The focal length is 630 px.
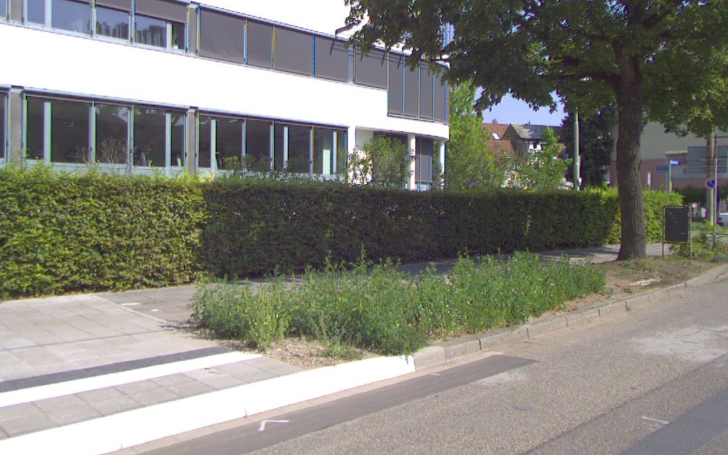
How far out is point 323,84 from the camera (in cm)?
2260

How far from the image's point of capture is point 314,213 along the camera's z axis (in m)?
11.9

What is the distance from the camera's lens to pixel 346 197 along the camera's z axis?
1247 centimetres

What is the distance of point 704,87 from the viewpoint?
15.3m

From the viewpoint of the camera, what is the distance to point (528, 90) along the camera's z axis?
11316mm

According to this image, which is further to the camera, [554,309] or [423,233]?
[423,233]

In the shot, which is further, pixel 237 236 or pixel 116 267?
pixel 237 236

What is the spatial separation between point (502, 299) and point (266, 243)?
15.1ft

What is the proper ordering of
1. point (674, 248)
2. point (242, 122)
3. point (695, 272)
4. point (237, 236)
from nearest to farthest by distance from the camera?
point (237, 236) < point (695, 272) < point (674, 248) < point (242, 122)

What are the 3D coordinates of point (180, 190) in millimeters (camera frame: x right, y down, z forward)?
(-2942, -572, 9864)

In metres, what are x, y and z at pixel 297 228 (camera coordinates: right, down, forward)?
(-1.25, 0.02, 11.67)

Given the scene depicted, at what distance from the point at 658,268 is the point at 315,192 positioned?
6713 millimetres

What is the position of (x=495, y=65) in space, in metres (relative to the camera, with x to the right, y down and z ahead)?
(2.35, -2.84, 11.75)

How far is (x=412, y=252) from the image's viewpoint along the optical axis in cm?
1430

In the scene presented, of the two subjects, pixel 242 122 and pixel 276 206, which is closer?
pixel 276 206

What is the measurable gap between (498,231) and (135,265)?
9.94 meters

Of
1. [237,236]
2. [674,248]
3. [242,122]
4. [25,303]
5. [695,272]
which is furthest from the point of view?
[242,122]

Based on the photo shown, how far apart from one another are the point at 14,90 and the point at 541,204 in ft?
46.3

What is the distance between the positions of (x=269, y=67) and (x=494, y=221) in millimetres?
9367

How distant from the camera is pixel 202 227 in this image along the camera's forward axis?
1020 cm

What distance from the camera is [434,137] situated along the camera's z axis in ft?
95.0

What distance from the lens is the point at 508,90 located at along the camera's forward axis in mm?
11338

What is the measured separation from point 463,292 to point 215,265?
447 cm
